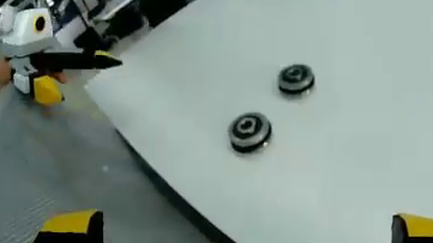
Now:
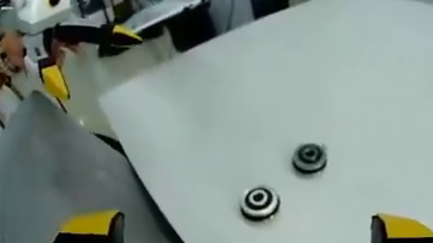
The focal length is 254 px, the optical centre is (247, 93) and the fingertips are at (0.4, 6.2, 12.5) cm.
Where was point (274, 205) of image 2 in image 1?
[265, 131]
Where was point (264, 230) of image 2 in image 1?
[257, 160]
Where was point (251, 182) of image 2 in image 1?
[238, 112]
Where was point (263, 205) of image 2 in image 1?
[252, 132]
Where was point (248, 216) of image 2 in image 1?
[239, 147]
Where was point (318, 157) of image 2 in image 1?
[303, 75]
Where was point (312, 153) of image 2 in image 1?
[297, 73]
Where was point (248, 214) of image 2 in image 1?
[239, 145]
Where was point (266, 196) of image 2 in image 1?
[255, 123]
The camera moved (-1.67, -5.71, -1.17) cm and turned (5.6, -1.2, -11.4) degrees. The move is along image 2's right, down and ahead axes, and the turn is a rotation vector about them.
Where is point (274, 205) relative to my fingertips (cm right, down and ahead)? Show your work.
Match in image 1: (265, 131)
Lens distortion: too large to triangulate
Depth by eye ≈ 24.7 cm
Right of the camera ≈ 2.8 cm
Down from the camera ≈ 11.8 cm
From the fingertips = (right, down, depth) − fingertips = (2.8, 11.8, 24.7) − (0.4, 6.2, 12.5) = (2.4, 5.6, 12.2) cm
If I closed now, would that point be between the fingertips? no
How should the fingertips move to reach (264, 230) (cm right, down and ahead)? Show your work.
Match in image 1: (257, 160)
Lens distortion: too large to triangulate
Depth by eye ≈ 24.1 cm
Right of the camera ≈ 1.8 cm
Down from the camera ≈ 14.5 cm
From the fingertips = (right, down, depth) − fingertips = (1.8, 14.5, 24.1) − (0.4, 6.2, 12.5) = (1.4, 8.3, 11.6) cm
If I closed now, would that point be between the fingertips? no
